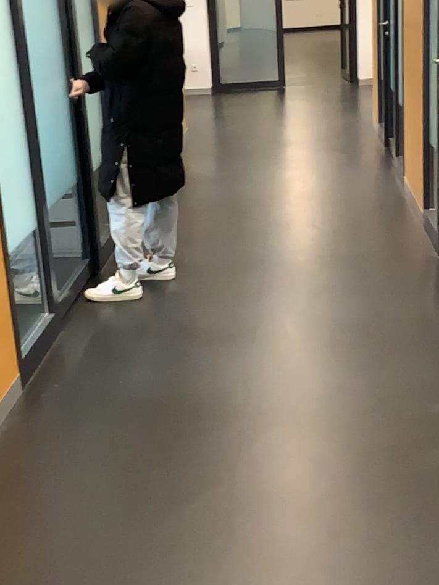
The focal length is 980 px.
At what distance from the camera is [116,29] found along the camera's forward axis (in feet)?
15.4

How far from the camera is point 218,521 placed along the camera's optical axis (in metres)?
2.82

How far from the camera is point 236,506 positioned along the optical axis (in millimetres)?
2882

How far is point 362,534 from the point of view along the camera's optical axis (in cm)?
270

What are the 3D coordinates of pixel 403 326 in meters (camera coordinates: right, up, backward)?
(0.78, -0.14, -4.21)

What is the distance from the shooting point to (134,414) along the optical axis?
352 cm

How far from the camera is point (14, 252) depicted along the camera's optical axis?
402 cm

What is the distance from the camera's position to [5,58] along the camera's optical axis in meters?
3.80

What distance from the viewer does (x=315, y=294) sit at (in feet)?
15.3

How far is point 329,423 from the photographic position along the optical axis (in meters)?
3.36
